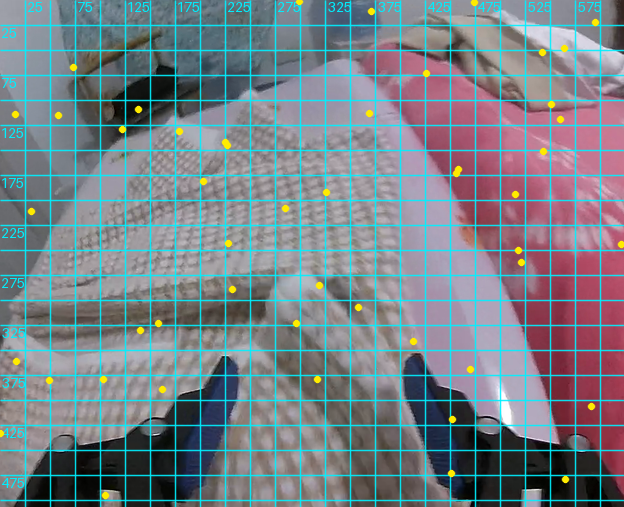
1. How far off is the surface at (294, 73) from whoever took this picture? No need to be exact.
157 cm
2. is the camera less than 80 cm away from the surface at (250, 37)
no
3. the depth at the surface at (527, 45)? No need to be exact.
30 cm
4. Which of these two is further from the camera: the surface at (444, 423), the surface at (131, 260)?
the surface at (131, 260)
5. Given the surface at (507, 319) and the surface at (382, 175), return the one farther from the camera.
the surface at (382, 175)
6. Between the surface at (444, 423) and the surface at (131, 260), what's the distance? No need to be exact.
28 cm
